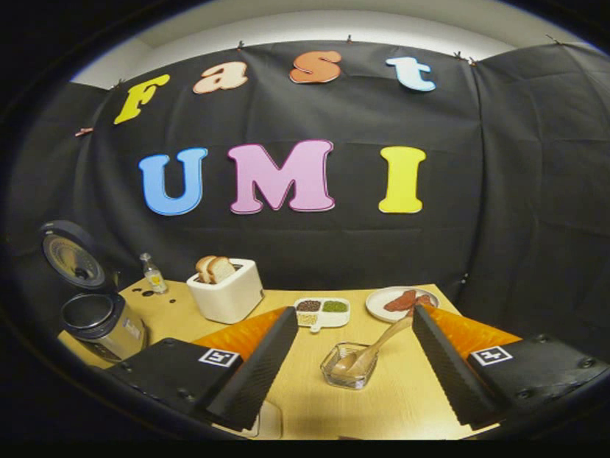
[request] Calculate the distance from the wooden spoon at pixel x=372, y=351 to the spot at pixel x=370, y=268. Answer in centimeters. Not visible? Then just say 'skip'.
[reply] about 46.6 cm
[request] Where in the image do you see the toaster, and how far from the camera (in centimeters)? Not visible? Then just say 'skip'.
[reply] x=227, y=291, 48.3 cm
